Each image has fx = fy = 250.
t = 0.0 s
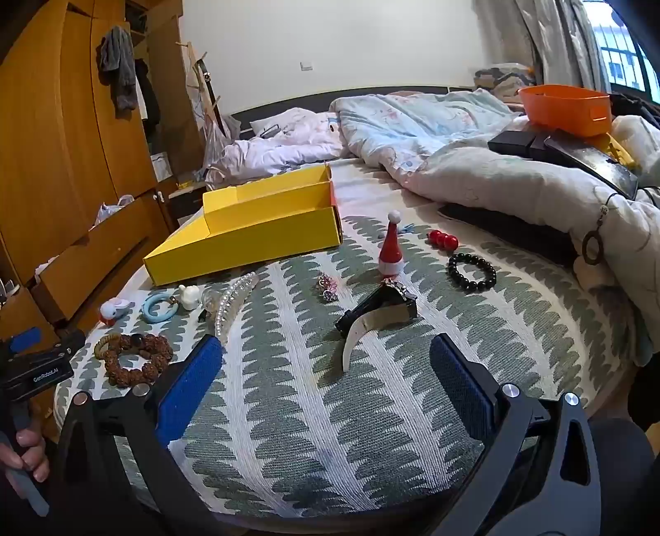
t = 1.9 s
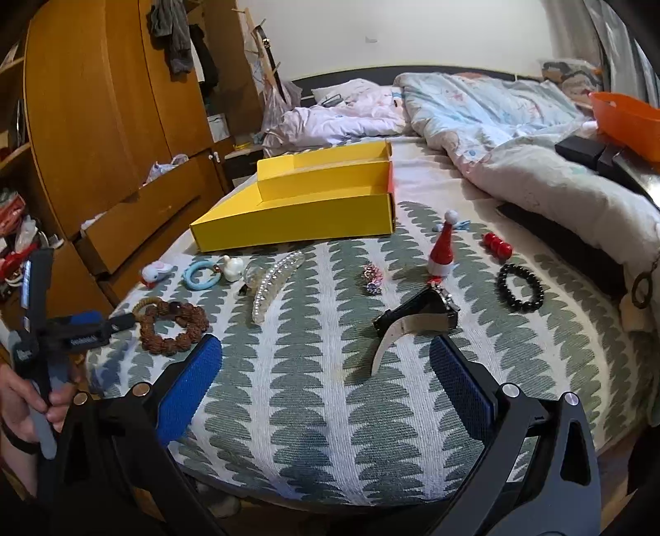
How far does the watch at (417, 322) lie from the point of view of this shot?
roughly 210 millimetres

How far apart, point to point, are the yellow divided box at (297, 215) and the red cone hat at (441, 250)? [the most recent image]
roughly 190 millimetres

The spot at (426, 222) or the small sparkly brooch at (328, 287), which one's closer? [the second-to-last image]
the small sparkly brooch at (328, 287)

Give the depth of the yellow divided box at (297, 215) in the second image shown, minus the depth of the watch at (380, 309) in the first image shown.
113 millimetres

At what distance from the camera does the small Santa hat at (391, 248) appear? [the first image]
roughly 266 millimetres

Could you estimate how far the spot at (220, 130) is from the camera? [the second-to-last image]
roughly 1410 millimetres

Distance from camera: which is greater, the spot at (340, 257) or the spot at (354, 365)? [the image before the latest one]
the spot at (340, 257)

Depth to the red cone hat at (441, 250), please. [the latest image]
roughly 238 millimetres

